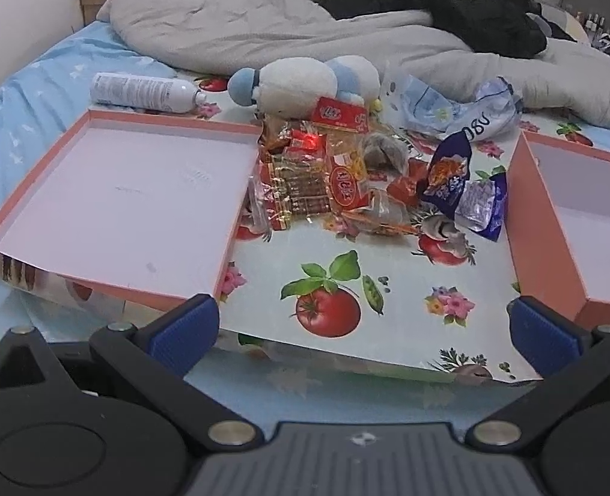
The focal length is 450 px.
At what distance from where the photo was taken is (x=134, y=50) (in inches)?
36.14

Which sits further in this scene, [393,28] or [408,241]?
[393,28]

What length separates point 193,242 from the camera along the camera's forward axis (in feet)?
1.73

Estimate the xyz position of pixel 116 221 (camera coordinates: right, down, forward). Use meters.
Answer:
(-0.242, -0.028, 0.538)

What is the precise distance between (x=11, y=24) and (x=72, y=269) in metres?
1.42

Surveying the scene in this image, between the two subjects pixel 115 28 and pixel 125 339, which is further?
pixel 115 28

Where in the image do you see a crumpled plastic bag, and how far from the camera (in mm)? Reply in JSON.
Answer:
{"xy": [457, 106], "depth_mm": 772}

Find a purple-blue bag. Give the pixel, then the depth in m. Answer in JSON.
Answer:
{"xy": [448, 178], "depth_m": 0.588}

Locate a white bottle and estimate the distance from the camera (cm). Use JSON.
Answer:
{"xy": [145, 92], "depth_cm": 71.8}

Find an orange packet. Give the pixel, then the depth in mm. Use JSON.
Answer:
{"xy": [346, 184], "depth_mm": 589}

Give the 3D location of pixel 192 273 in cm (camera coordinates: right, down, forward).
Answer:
(-12.6, 3.0, 49.3)

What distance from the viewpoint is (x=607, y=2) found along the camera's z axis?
1.68m

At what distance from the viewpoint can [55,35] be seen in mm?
1543

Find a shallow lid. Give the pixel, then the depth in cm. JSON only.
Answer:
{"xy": [127, 202], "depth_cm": 56.5}

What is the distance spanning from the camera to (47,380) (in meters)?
0.07

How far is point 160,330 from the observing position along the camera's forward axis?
0.11 m

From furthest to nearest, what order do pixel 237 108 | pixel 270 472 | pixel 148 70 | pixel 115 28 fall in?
1. pixel 115 28
2. pixel 148 70
3. pixel 237 108
4. pixel 270 472

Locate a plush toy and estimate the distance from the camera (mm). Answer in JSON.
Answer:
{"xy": [301, 85], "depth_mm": 667}

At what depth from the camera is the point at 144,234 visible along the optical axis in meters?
0.53

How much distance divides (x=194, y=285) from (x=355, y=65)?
48.2 cm

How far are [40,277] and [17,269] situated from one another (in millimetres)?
33

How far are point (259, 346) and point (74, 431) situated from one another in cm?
33.0

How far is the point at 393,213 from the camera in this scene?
0.55 m
